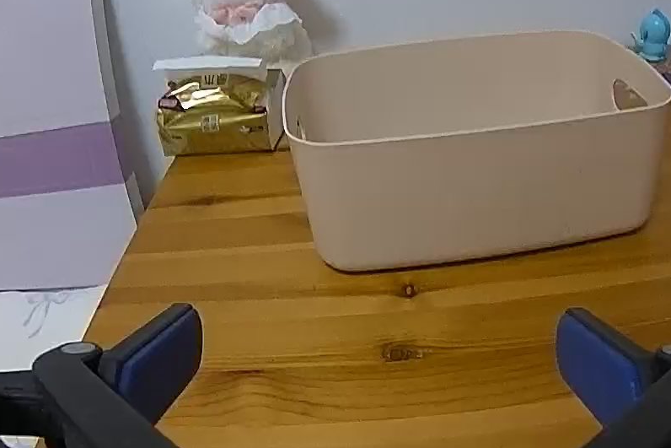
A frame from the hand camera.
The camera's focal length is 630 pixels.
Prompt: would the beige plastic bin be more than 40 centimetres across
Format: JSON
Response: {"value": false}

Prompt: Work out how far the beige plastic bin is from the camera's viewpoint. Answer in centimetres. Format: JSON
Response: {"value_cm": 40.2}

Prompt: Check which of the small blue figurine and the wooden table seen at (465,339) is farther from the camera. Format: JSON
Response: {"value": "small blue figurine"}

